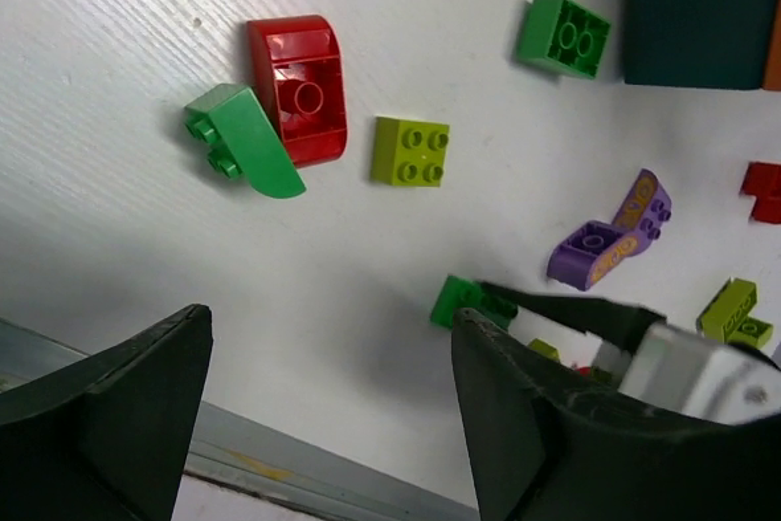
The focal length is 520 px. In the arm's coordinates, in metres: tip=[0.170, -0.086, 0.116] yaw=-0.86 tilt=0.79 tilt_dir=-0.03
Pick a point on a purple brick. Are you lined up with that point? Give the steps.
Purple brick: at (643, 214)
Spot straight below the gripper: (206, 234)
Gap right in the picture ≈ 0.315 m
Gap up in the picture ≈ -0.028 m (as if seen from straight overhead; perspective puts the point's pixel above the landing spot)
Picture right, in the arm's axes = (cos(yaw), sin(yaw)) = (cos(-0.86), sin(-0.86)) = (0.652, -0.758)
Picture up, in the arm's axes = (-sin(yaw), cos(yaw)) = (0.758, 0.652)
Move = gap right × picture right + gap up × picture up = 0.315 × (0.652, -0.758) + (-0.028) × (0.758, 0.652) = (0.184, -0.257) m
Target = tip + move = (0.170, -0.086) + (0.184, -0.257) = (0.354, -0.343) m
Distance to move = √(0.184² + (-0.257)²) = 0.316 m
Lined up (within 0.02 m)? 0.316 ≥ 0.02, so no
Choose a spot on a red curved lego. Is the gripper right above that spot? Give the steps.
Red curved lego: at (294, 49)
Spot straight below the gripper: (206, 234)
Gap right in the picture ≈ 0.035 m
Gap up in the picture ≈ 0.077 m
Picture right, in the arm's axes = (cos(yaw), sin(yaw)) = (cos(-0.86), sin(-0.86)) = (0.652, -0.758)
Picture up, in the arm's axes = (-sin(yaw), cos(yaw)) = (0.758, 0.652)
Move = gap right × picture right + gap up × picture up = 0.035 × (0.652, -0.758) + 0.077 × (0.758, 0.652) = (0.081, 0.024) m
Target = tip + move = (0.170, -0.086) + (0.081, 0.024) = (0.251, -0.062) m
Distance to move = √(0.081² + 0.024²) = 0.084 m
Lined up (within 0.02 m)? 0.084 ≥ 0.02, so no
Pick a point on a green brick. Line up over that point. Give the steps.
Green brick: at (564, 36)
Spot straight below the gripper: (206, 234)
Gap right in the picture ≈ 0.199 m
Gap up in the picture ≈ 0.087 m
Picture right, in the arm's axes = (cos(yaw), sin(yaw)) = (cos(-0.86), sin(-0.86)) = (0.652, -0.758)
Picture up, in the arm's axes = (-sin(yaw), cos(yaw)) = (0.758, 0.652)
Move = gap right × picture right + gap up × picture up = 0.199 × (0.652, -0.758) + 0.087 × (0.758, 0.652) = (0.196, -0.094) m
Target = tip + move = (0.170, -0.086) + (0.196, -0.094) = (0.366, -0.180) m
Distance to move = √(0.196² + (-0.094)²) = 0.217 m
Lined up before the move (within 0.02 m)? 0.217 ≥ 0.02, so no
